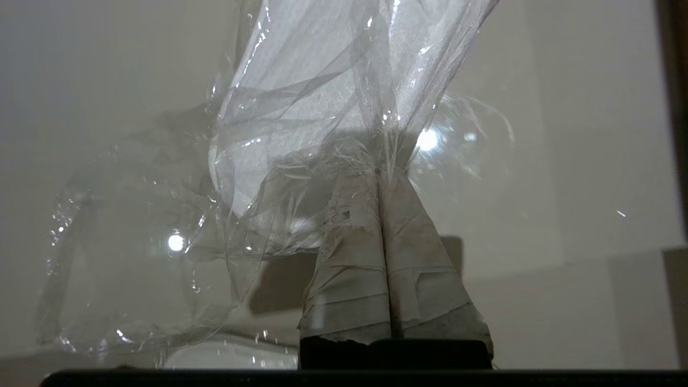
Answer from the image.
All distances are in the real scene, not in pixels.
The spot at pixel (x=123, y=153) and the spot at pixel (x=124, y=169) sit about 0.022 m from each other.
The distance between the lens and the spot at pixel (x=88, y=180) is 0.448 m.
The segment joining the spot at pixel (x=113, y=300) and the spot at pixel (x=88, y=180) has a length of 0.174 m.
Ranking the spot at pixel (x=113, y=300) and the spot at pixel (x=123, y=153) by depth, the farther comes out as the spot at pixel (x=123, y=153).
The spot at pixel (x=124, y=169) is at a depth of 0.448 m.
